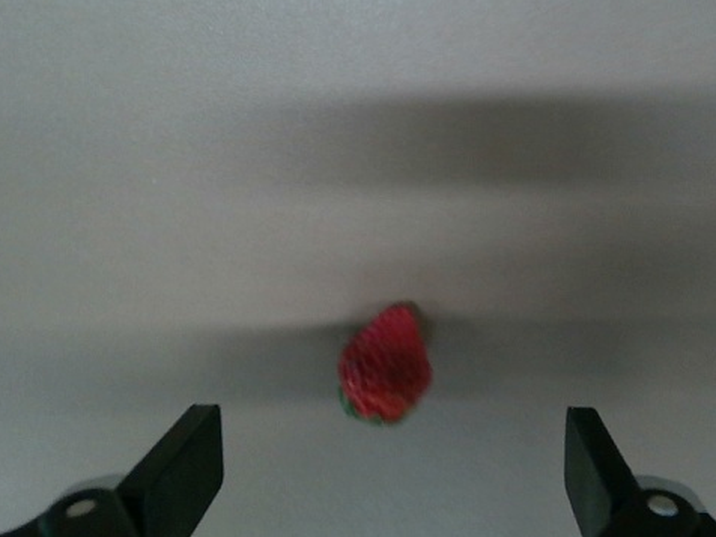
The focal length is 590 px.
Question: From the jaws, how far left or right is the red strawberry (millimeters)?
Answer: Left by 5 mm

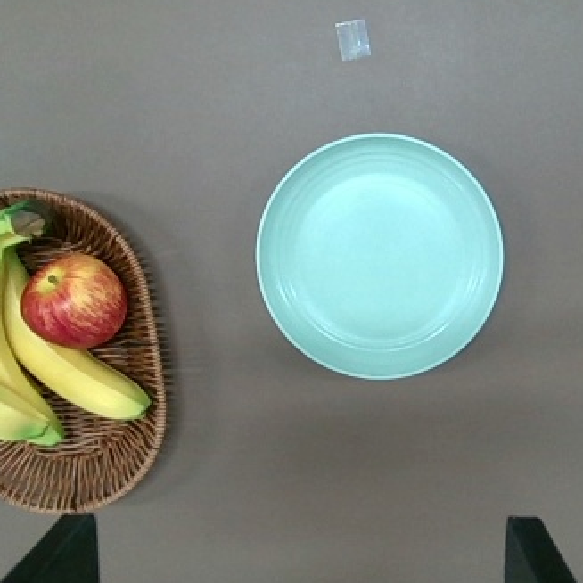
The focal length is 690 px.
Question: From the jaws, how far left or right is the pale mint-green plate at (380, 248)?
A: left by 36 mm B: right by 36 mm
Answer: B

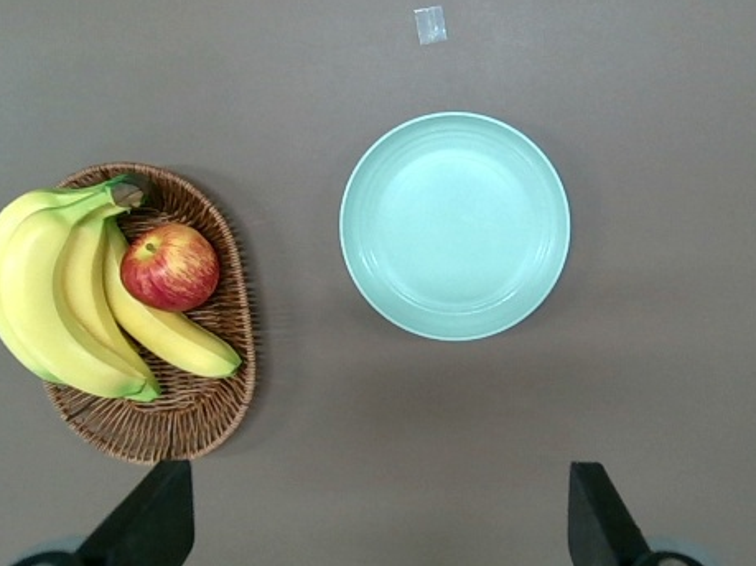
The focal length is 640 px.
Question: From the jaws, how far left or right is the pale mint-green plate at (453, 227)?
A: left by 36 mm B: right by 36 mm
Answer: B

